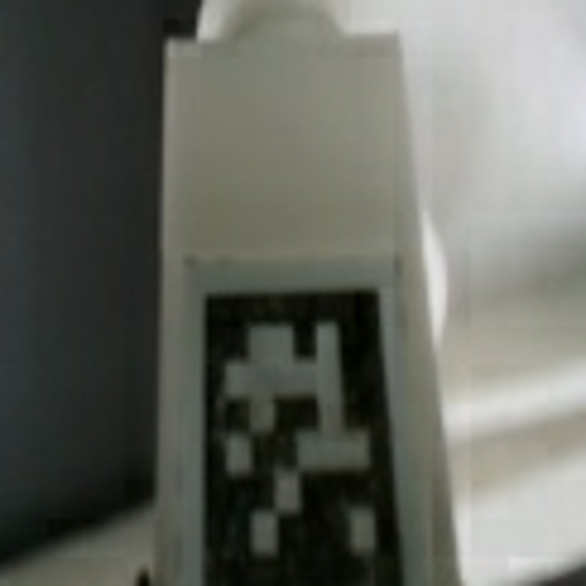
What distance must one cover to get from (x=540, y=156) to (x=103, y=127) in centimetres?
11.6

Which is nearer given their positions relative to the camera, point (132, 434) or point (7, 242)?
point (7, 242)

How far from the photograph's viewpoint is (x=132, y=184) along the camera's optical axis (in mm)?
194

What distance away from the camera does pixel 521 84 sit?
200 millimetres

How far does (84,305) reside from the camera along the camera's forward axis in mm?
202

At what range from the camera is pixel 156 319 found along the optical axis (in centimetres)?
20.7

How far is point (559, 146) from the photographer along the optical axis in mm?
207

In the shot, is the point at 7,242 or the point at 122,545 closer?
the point at 7,242

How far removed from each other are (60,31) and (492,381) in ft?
0.40

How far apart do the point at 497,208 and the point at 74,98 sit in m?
0.11

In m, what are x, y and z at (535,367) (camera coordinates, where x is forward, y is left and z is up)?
(0.206, -0.064, -0.011)

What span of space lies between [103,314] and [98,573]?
0.135 ft

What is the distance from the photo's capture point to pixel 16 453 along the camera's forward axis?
0.697 ft

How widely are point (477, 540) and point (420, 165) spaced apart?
5.8 cm

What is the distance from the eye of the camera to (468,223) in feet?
0.69

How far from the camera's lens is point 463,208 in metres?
0.21

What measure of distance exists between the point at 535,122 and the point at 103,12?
0.371ft

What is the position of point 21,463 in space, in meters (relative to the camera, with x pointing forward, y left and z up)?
(0.214, 0.077, -0.027)

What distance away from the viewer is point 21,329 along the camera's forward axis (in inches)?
7.93

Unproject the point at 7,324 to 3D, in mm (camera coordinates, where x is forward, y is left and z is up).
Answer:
(200, 77, -5)
